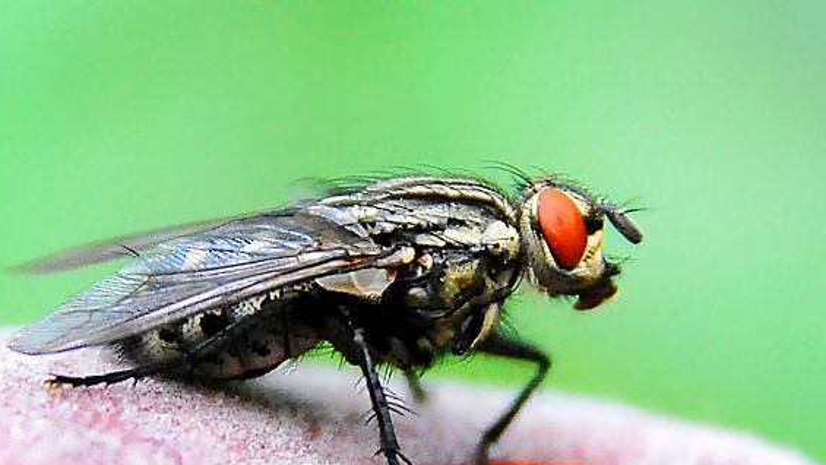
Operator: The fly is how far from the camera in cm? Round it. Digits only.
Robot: 4
